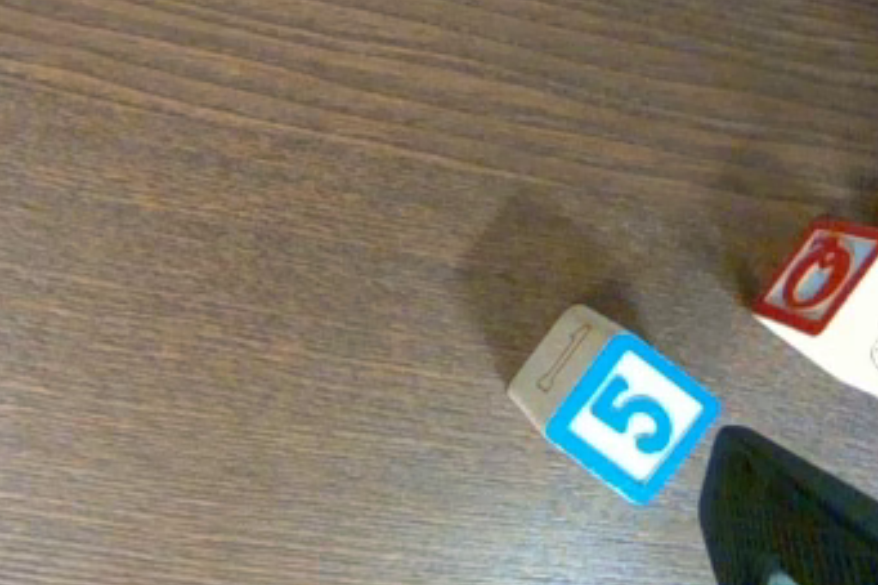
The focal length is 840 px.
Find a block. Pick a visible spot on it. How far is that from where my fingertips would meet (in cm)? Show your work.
Where the fingertips would meet: at (313, 478), depth ≈ 9.5 cm
Block: at (619, 408), depth ≈ 18.5 cm
Ahead = object depth - fingertip depth = 18.5 - 9.5 = 9.0 cm
Right of the fingertips ≈ 6.7 cm
Down from the fingertips ≈ 1.6 cm
Total distance = √(ahead² + right² + down²) = √(9.0² + 6.7² + 1.6²) = 11.3 cm
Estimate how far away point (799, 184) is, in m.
0.21
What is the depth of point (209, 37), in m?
0.21
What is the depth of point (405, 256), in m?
0.21
